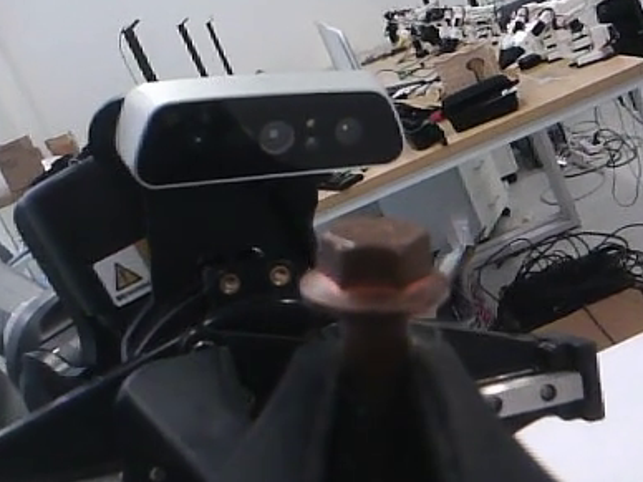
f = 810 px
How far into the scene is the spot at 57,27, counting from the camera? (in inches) Approximately 183.5 inches.
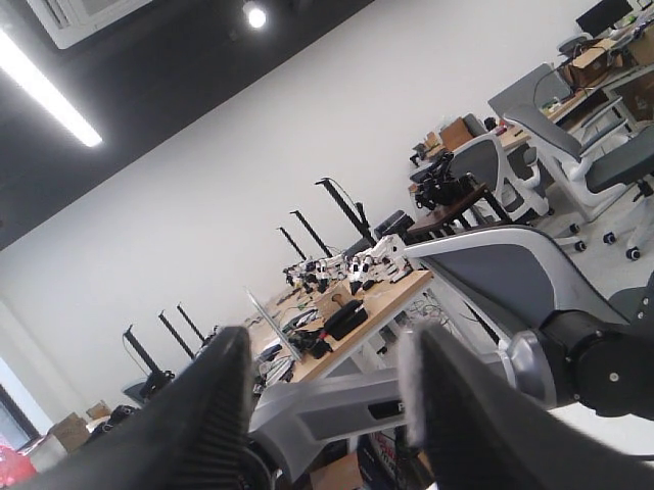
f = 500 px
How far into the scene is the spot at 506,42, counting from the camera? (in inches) Approximately 221.4 inches.
